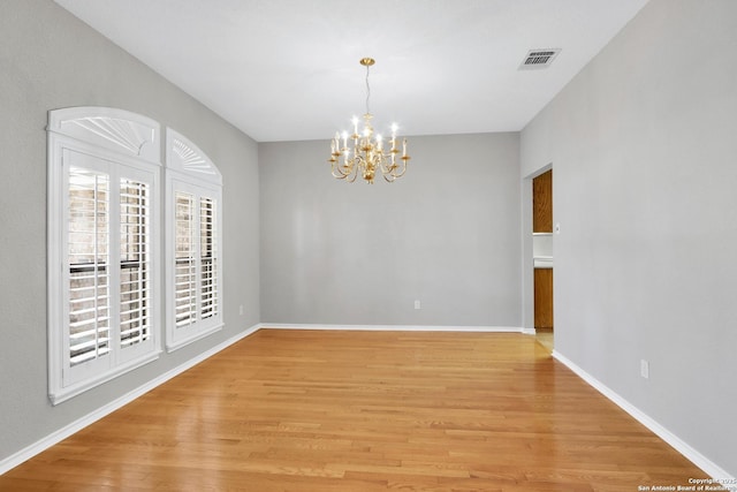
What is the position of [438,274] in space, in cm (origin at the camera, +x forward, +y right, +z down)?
(588, 103, 43)

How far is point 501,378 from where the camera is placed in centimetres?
377

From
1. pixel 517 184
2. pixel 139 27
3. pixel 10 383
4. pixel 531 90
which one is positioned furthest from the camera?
pixel 517 184

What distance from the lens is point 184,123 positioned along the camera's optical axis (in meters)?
4.13

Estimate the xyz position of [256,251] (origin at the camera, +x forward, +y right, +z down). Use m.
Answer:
(6.05, -1.71, 0.09)

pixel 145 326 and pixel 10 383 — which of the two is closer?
pixel 10 383

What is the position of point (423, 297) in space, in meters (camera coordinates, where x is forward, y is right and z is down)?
(5.90, 0.81, 0.77)

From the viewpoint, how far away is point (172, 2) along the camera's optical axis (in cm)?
262

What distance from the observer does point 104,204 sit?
2.98 metres

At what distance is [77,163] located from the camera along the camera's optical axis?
2.76 meters

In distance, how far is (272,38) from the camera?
121 inches

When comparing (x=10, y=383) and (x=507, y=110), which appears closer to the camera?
(x=10, y=383)

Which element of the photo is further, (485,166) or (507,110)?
(485,166)

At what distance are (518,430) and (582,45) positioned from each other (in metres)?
3.01

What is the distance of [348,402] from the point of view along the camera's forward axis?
10.5 feet

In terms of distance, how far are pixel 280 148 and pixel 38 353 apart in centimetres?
432

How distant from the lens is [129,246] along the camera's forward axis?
3336mm

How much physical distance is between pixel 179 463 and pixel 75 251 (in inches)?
63.2

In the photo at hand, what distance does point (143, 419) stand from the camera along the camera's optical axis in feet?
9.61

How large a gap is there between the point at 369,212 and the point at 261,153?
1925 mm

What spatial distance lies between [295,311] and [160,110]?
3.41 m

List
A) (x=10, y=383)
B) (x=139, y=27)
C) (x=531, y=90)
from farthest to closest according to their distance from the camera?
1. (x=531, y=90)
2. (x=139, y=27)
3. (x=10, y=383)

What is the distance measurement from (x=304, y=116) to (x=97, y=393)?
3578 millimetres
